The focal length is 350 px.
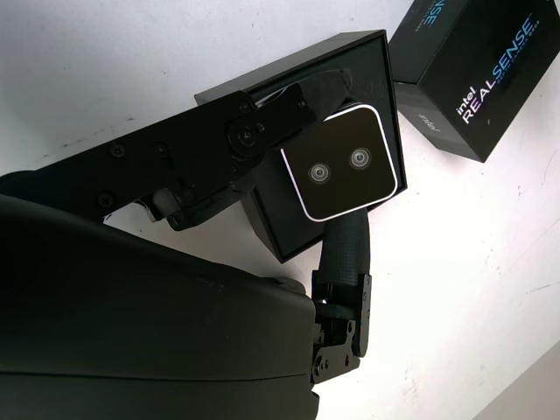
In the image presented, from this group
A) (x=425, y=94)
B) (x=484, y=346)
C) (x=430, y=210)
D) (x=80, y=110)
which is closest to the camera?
(x=80, y=110)

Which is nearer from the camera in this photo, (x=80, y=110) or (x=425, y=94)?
(x=80, y=110)

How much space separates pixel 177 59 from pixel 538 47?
0.730 feet

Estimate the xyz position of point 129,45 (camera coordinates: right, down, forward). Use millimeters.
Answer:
(-65, -68, 140)

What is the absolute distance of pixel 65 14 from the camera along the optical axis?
0.127 meters

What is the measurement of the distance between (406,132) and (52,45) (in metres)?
0.200

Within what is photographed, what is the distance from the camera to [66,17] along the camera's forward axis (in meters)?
0.127

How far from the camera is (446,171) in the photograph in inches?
10.26

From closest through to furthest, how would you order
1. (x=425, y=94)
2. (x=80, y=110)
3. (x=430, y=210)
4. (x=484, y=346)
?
(x=80, y=110) < (x=425, y=94) < (x=430, y=210) < (x=484, y=346)

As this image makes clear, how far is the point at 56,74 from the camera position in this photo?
0.132m

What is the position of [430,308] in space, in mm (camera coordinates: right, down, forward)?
(131, 89, 313)

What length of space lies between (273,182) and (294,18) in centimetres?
8.7

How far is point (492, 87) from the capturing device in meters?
0.210

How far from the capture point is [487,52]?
0.645 feet

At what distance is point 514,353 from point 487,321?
12.6 cm

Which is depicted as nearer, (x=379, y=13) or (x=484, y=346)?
(x=379, y=13)

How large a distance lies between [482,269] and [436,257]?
7.7 cm

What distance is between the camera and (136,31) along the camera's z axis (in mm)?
140

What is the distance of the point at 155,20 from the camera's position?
5.58 inches

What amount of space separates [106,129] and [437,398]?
0.422 metres

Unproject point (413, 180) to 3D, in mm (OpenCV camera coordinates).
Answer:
(91, -22, 248)

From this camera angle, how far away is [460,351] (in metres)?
0.370
